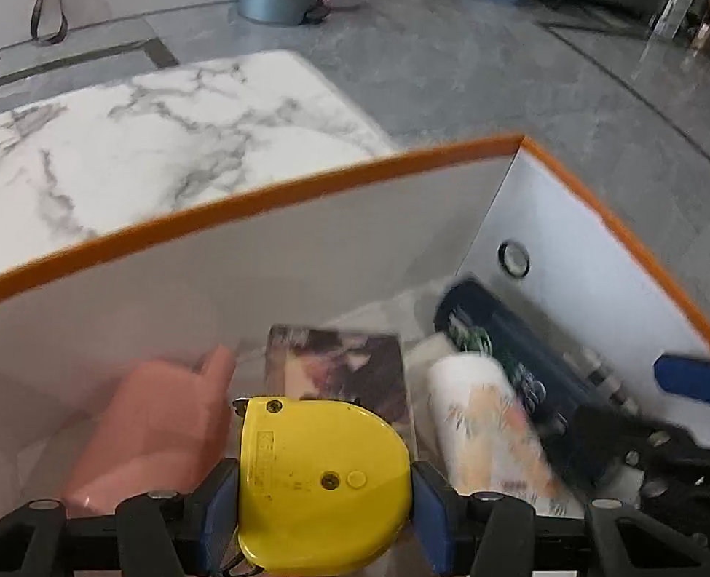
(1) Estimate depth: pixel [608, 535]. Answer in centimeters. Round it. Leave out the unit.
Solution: 8
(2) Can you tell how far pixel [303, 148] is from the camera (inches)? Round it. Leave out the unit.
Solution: 16
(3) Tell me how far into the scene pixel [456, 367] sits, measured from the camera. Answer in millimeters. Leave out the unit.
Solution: 231
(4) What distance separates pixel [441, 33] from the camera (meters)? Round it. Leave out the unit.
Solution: 1.65
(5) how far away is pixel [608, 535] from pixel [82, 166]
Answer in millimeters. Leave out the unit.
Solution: 387
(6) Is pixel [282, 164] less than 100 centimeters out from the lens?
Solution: Yes.
